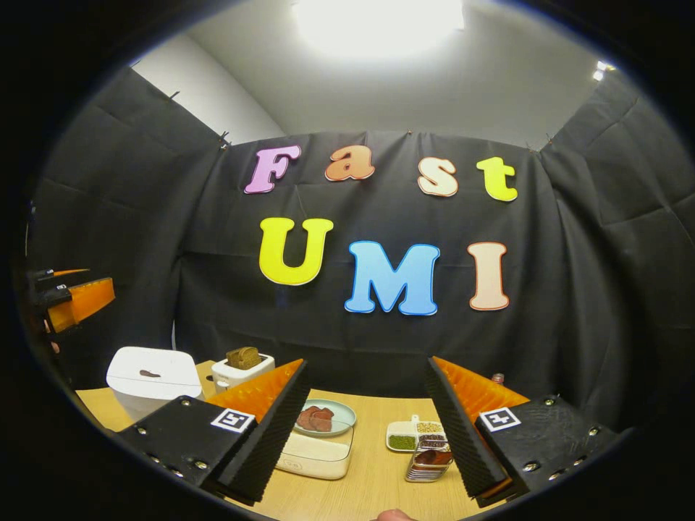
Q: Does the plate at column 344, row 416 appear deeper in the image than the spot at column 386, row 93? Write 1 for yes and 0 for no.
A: 0
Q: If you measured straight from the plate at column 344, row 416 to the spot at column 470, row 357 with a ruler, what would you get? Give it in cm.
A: 57.0cm
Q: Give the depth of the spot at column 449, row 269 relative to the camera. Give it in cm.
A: 89.5cm
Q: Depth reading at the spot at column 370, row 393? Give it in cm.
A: 83.8cm
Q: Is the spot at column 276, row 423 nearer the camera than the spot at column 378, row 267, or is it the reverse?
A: the spot at column 276, row 423
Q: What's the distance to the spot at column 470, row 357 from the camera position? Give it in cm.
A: 77.9cm
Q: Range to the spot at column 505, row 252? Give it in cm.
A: 84.5cm
